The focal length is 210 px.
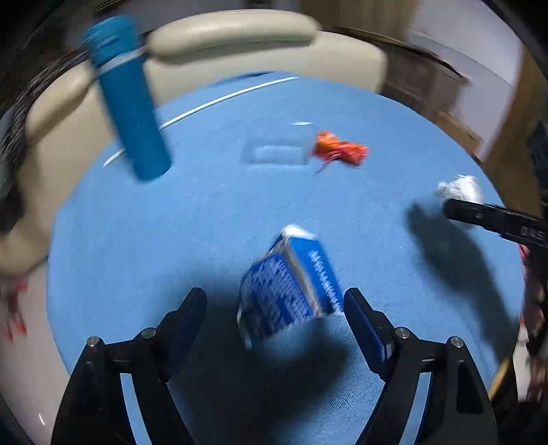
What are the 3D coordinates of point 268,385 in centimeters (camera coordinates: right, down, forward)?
(-0.3, 9.5, 10.9)

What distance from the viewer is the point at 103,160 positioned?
25.4 cm

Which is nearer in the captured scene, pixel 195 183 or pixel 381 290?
pixel 381 290

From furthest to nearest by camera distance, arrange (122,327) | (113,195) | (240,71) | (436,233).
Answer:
(240,71) → (113,195) → (436,233) → (122,327)

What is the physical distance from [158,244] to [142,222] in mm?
37

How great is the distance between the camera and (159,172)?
0.22m

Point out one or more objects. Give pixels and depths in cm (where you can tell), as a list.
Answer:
- crumpled blue drink carton (291, 288): 11.5 cm
- tissue (461, 187)

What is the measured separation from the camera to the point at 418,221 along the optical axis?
182 mm

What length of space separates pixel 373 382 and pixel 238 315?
0.11 meters

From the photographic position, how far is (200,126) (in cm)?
28.4

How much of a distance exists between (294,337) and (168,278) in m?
0.10

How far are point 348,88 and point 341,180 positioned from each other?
1.326 ft

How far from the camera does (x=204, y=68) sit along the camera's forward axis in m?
0.44

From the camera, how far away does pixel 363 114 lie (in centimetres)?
32.2

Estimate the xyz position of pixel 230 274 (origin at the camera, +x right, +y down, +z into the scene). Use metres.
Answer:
(-0.032, 0.029, 0.153)

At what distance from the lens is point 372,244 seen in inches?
6.57

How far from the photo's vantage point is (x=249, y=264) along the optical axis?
0.16 m

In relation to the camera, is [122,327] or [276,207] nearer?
[122,327]
